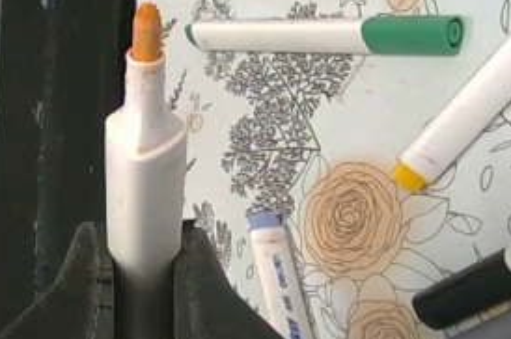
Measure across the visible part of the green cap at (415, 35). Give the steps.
True size: about 3.2 cm
Edge pixels: (362, 35), (463, 35)
Size in the image = 463 - 362 = 101 px
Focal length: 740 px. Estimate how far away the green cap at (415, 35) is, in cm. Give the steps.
Distance from the camera = focal length * true size / size in the image = 740 * 3.2 / 101 = 23.4 cm
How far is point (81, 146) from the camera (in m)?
0.38
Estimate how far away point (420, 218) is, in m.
0.22
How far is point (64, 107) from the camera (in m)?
0.40
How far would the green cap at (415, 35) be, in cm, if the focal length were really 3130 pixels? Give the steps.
Distance from the camera = focal length * true size / size in the image = 3130 * 3.2 / 101 = 99.2 cm
